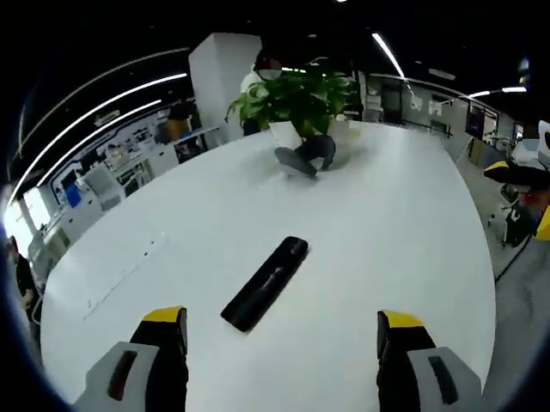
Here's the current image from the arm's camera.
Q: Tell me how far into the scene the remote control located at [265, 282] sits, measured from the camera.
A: Seen from the camera, the remote control located at [265, 282] lies at a depth of 21.7 cm.
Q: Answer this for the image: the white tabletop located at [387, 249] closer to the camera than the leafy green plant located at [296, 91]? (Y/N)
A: Y
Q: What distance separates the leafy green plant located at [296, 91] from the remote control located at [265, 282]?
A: A straight line from the leafy green plant located at [296, 91] to the remote control located at [265, 282] would be 45.5 cm long.
